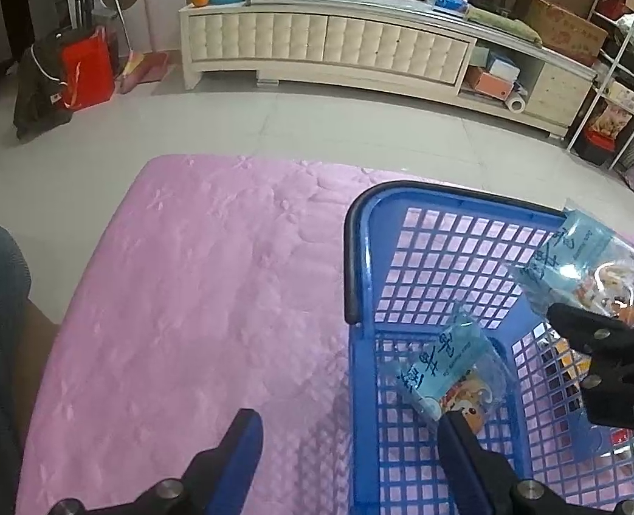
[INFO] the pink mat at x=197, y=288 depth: 28.3 centimetres
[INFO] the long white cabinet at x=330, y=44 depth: 120.4 centimetres
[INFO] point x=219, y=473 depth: 7.6 centimetres
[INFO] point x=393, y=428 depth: 22.2 centimetres
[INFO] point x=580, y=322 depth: 11.9 centimetres
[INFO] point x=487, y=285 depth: 23.2 centimetres
